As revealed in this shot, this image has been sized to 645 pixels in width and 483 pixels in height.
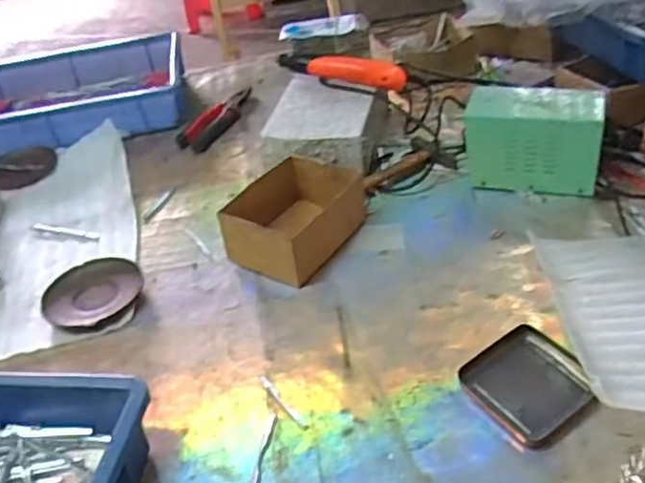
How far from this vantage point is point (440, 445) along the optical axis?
0.563 metres

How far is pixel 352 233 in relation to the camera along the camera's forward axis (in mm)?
811

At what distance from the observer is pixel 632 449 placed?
0.538 meters

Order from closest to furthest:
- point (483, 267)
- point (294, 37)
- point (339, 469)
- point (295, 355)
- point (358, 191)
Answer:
point (339, 469)
point (295, 355)
point (483, 267)
point (358, 191)
point (294, 37)

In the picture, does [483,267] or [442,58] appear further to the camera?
[442,58]

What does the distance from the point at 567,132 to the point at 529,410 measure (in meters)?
0.379

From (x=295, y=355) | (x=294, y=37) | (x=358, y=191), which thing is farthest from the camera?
(x=294, y=37)

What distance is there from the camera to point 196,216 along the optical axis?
90.2 cm

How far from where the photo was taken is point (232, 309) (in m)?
0.731

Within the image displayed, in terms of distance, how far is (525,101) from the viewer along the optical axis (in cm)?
83.7

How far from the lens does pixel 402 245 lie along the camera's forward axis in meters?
0.787

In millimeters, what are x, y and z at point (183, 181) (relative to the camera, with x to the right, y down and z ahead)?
(-214, -92, 1008)

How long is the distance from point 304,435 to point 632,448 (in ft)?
0.910

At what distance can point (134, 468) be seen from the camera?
1.789 ft

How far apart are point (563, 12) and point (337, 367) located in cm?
72.1

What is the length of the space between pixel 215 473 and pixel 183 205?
0.459 m

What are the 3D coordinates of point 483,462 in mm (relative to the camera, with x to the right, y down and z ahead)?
(135, 186, 546)

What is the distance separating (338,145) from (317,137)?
0.100 ft

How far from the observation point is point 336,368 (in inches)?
25.40

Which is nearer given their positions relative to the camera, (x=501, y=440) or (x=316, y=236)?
(x=501, y=440)

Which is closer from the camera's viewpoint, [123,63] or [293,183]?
[293,183]

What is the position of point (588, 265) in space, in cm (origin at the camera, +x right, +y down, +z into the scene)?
(28.9, 2.6, 70.3)

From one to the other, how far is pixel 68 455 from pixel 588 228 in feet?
2.025
